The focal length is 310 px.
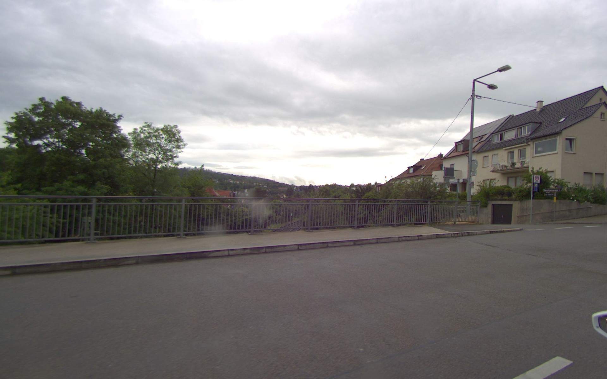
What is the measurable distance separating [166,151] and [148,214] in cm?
704

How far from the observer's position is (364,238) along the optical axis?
402 inches

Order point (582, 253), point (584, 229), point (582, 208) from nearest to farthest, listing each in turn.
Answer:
point (582, 253)
point (584, 229)
point (582, 208)

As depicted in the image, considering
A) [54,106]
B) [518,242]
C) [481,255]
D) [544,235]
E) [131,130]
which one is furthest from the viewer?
[131,130]

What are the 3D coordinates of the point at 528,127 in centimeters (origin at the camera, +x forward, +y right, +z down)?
(3479, 2484, -690)

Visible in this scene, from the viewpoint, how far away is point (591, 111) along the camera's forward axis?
28.7 meters

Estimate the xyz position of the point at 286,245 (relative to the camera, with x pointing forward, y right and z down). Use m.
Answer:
(8.72, -0.55, 1.45)

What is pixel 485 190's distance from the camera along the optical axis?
103 ft

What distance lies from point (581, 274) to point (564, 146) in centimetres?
3662

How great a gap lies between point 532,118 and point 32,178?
47975 mm

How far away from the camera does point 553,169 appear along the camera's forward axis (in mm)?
28625

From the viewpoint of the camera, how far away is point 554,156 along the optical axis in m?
28.6

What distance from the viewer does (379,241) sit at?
10.6 metres

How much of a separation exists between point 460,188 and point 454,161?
4.14 metres

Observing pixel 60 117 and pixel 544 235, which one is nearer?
pixel 544 235

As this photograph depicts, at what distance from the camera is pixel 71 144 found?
21.2 metres

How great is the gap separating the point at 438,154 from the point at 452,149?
11.0 m

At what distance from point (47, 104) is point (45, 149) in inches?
123

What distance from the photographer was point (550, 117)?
109 ft

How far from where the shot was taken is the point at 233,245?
8224 mm

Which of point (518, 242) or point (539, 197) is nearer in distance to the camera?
point (518, 242)

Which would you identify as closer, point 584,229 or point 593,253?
point 593,253

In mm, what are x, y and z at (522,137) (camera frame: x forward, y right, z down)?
(34590, 24028, -5805)
